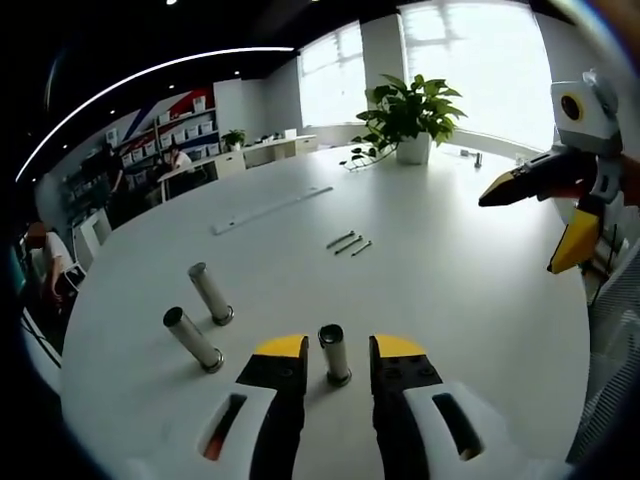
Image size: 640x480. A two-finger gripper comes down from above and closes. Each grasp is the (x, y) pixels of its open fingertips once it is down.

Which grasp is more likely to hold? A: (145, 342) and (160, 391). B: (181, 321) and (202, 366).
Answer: B

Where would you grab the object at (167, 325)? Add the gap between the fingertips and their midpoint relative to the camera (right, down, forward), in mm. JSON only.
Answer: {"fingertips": [[176, 356], [209, 324]], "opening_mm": 43, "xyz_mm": [-112, 77, 128]}

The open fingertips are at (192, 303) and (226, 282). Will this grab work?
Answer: Yes

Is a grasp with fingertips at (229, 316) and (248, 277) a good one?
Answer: No

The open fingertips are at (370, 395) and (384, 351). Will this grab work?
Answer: No

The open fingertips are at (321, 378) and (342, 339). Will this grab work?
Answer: Yes

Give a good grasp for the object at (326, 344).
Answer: [[296, 356], [374, 356]]

